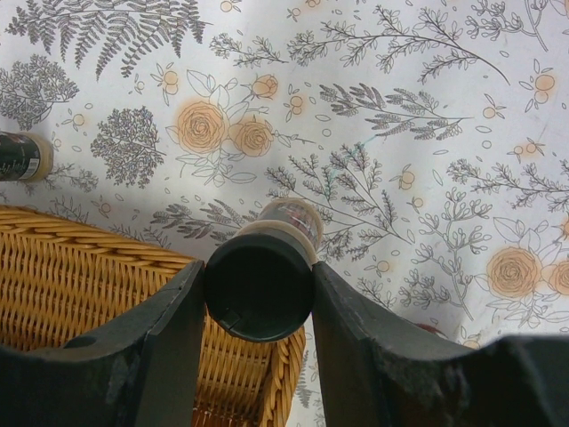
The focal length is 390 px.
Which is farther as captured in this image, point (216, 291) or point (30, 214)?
point (30, 214)

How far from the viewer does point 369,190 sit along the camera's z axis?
295 mm

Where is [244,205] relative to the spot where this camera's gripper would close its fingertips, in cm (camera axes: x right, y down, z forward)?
(-2.1, -2.6, 14.9)

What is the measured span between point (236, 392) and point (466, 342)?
0.186 metres

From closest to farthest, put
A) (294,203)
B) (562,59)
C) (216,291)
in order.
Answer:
1. (216,291)
2. (294,203)
3. (562,59)

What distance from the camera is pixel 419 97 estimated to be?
0.288 m

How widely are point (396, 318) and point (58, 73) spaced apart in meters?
0.316

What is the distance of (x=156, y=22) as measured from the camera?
285mm

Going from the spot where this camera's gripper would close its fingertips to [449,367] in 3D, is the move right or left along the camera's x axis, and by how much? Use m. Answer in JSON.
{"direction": "right", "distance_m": 0.029}

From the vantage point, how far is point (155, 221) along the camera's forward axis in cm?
30.1

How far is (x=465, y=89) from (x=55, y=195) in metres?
0.326

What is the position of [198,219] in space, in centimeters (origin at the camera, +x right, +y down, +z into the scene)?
(-6.8, 0.5, 30.0)

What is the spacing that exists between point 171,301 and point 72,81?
0.268 meters

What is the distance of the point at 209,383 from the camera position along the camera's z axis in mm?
304

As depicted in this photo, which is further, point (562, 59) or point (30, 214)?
point (562, 59)

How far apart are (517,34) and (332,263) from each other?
0.691 ft

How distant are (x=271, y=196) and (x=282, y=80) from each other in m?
0.087

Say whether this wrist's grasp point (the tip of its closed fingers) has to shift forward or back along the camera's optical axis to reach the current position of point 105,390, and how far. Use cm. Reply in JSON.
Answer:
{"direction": "back", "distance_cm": 9.7}

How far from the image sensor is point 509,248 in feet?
0.976

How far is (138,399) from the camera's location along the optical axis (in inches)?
2.56

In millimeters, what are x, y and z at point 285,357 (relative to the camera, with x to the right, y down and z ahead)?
(1, 92, 246)

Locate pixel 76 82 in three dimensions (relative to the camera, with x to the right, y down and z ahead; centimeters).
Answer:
(-16.3, -10.3, 29.1)

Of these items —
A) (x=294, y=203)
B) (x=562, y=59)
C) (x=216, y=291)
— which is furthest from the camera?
(x=562, y=59)

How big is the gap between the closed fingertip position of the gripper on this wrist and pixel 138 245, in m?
0.123

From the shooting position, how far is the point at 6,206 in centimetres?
29.7

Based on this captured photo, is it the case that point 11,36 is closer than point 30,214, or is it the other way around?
point 30,214

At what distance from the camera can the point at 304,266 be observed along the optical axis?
0.434 ft
